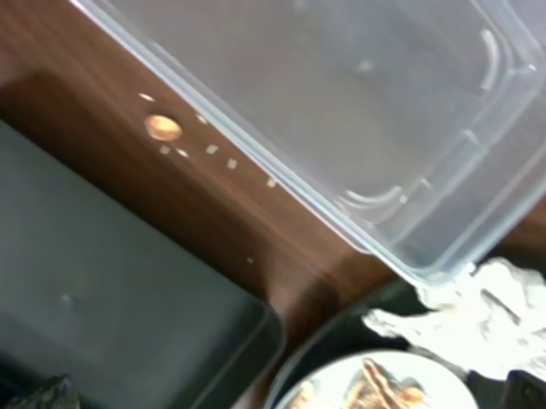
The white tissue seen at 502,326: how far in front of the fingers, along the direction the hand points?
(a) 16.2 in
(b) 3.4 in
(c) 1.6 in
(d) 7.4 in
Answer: d
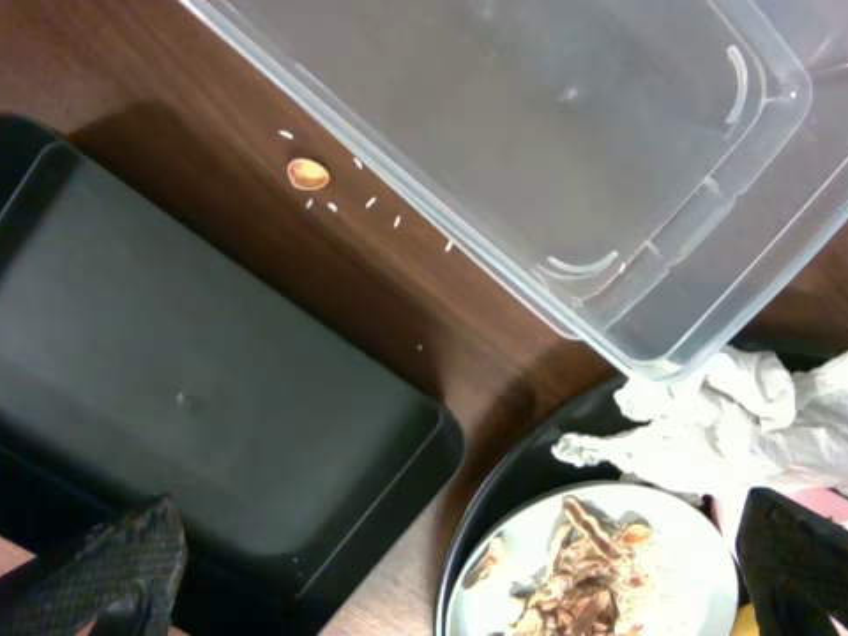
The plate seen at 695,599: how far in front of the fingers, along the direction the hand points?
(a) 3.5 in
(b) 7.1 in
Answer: b
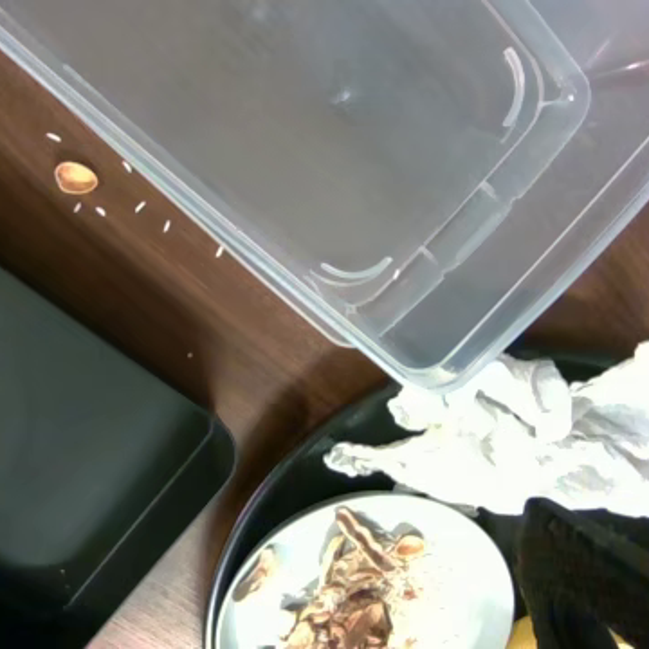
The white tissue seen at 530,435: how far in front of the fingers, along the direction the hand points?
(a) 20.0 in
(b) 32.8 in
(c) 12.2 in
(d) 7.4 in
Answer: d
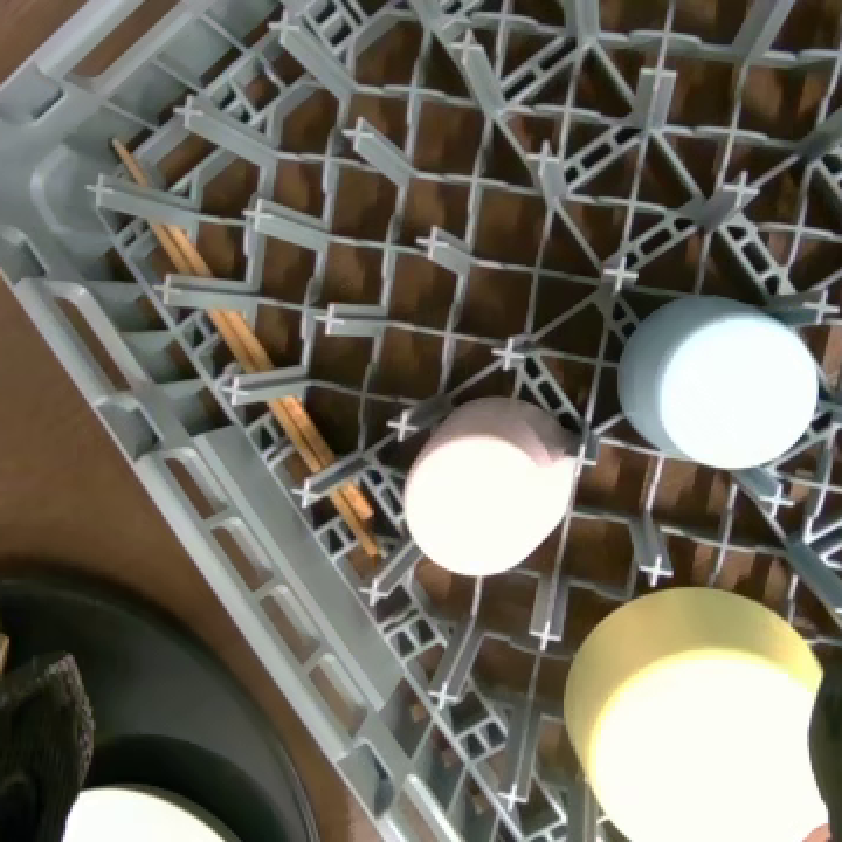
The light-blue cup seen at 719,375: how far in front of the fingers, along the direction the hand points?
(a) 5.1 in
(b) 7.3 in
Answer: b
